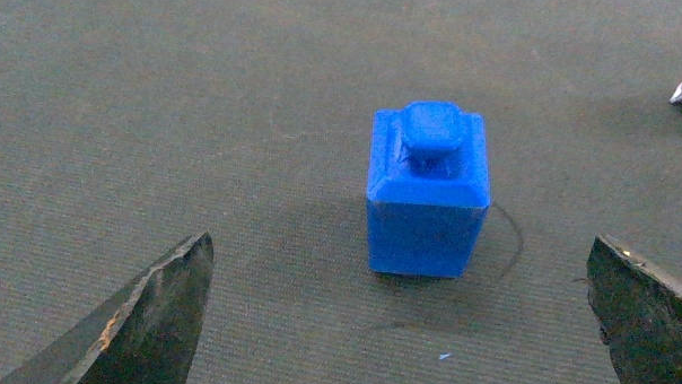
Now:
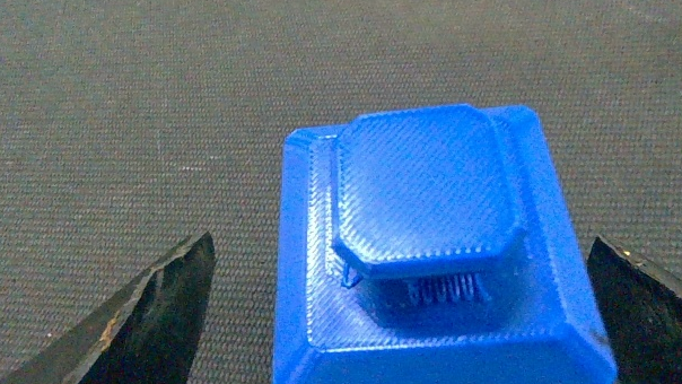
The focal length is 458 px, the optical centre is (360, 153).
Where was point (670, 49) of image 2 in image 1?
[587, 113]
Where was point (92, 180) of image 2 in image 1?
[230, 134]
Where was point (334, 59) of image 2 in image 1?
[383, 87]
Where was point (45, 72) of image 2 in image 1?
[198, 67]
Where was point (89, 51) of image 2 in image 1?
[226, 58]
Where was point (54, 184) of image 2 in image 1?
[207, 133]
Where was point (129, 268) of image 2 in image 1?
[253, 183]
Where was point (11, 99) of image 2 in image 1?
[177, 80]
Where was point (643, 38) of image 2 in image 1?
[573, 105]
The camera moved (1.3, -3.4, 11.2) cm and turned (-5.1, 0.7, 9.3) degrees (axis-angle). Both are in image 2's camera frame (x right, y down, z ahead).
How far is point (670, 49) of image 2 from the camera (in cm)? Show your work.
In image 1: (587, 113)
Lens distortion: small
Without the rotation = (587, 113) rotated by (5.1, -0.7, -9.3) degrees = (571, 36)
Shift in x = 571 - 670 = -99 px
Pixels from centre = 571 - 360 = 211 px
Depth = (focal length × move right - pixels from centre × move ahead) / shift = (458 × 1.3 - 211 × 11.2) / (-99) = (595.4 - 2363.2) / (-99) = -1767.8 / (-99) = 17.9 cm
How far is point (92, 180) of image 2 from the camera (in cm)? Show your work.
In image 1: (230, 134)
Lens distortion: small
Without the rotation = (230, 134) rotated by (5.1, -0.7, -9.3) degrees = (219, 115)
Shift in x = 219 - 92 = 127 px
Pixels from centre = 219 - 360 = -141 px
Depth = (focal length × move right - pixels from centre × move ahead) / shift = (458 × 1.3 - (-141) × 11.2) / 127 = (595.4 - (-1579.2)) / 127 = 2174.6 / 127 = 17.1 cm
